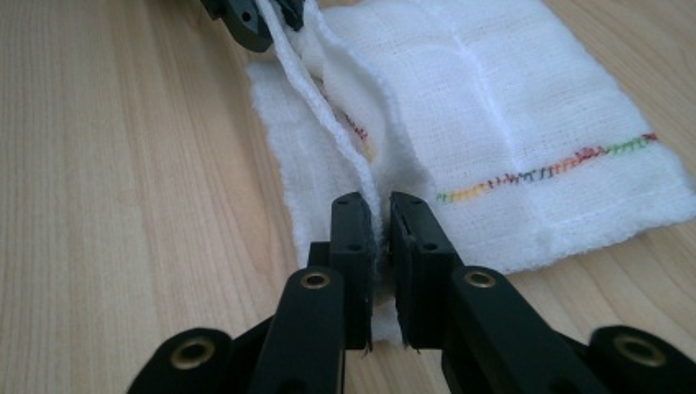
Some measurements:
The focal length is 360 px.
Which of these is closer to the viewer: the point at x=20, y=84 or the white cloth at x=509, y=140?
A) the white cloth at x=509, y=140
B) the point at x=20, y=84
A
Which of these is closer to the viewer: the point at x=28, y=237 or the point at x=348, y=297?
A) the point at x=28, y=237
B) the point at x=348, y=297
B
Which of these is closer to the viewer: the point at x=634, y=189 or the point at x=189, y=171?
A) the point at x=189, y=171
B) the point at x=634, y=189
B
Which of these is closer to the viewer: the point at x=430, y=128 or the point at x=402, y=278?
A) the point at x=430, y=128
B) the point at x=402, y=278
B
